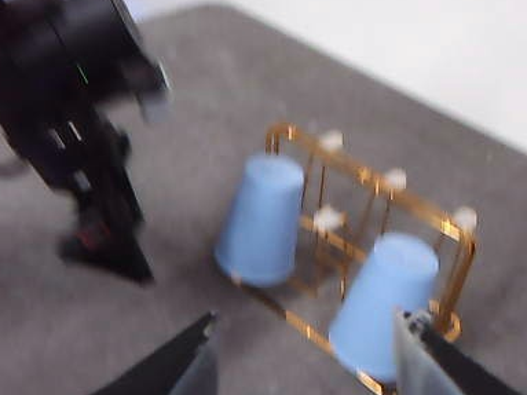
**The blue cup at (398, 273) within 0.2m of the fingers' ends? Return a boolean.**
false

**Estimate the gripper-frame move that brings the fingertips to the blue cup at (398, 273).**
right by 0.062m, down by 0.151m and forward by 0.330m

